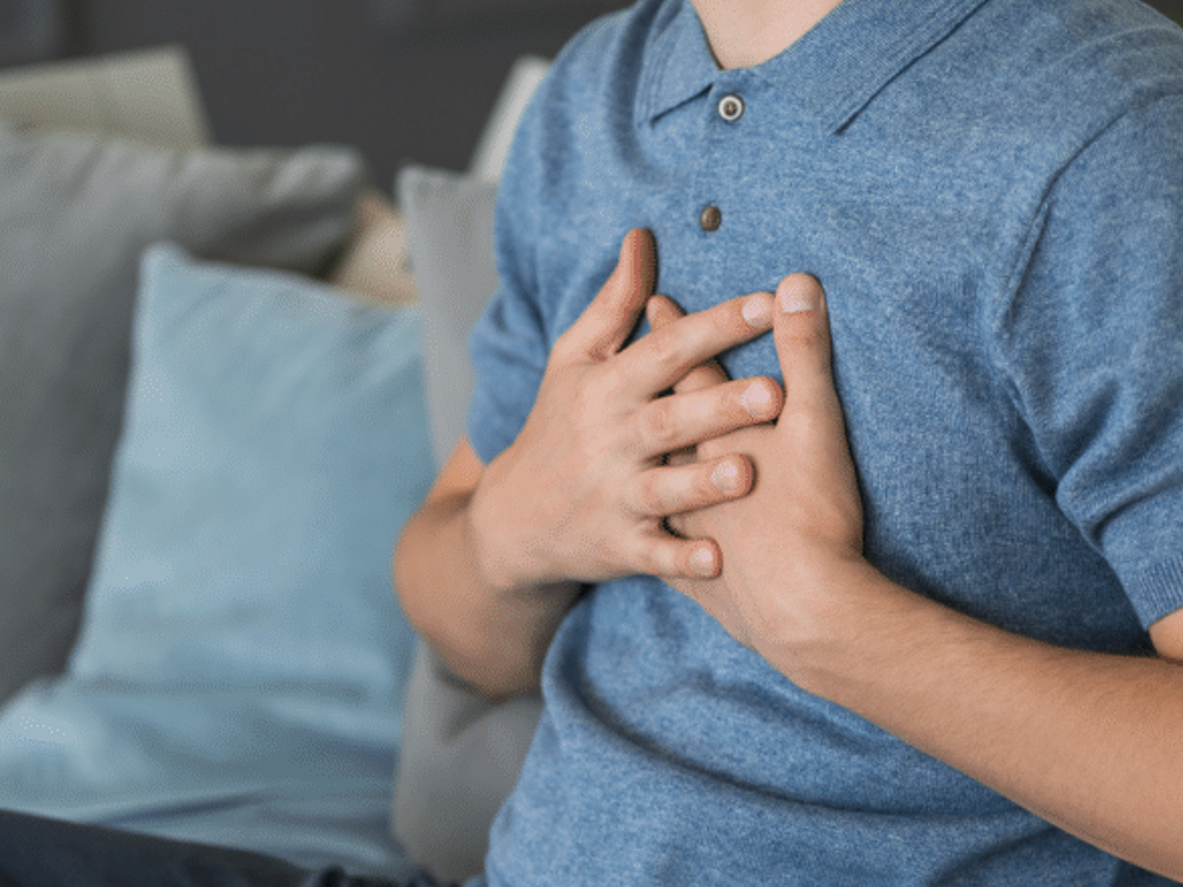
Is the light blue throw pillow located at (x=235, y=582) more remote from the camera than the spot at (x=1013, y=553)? yep
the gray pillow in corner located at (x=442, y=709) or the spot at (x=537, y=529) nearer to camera the spot at (x=537, y=529)
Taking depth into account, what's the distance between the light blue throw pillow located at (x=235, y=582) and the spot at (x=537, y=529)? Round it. 0.5m
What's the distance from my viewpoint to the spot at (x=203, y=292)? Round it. 1.8m
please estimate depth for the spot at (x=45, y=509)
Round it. 1.9m
